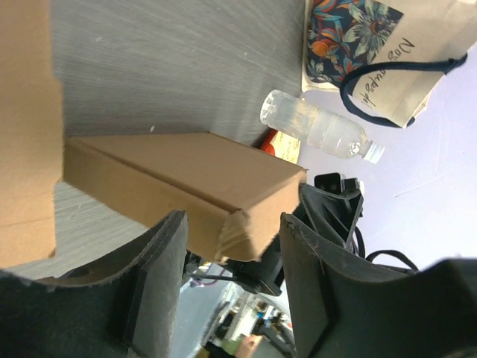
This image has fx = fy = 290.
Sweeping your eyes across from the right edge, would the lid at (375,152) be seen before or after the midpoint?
Before

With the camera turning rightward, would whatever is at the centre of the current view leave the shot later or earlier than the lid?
Earlier

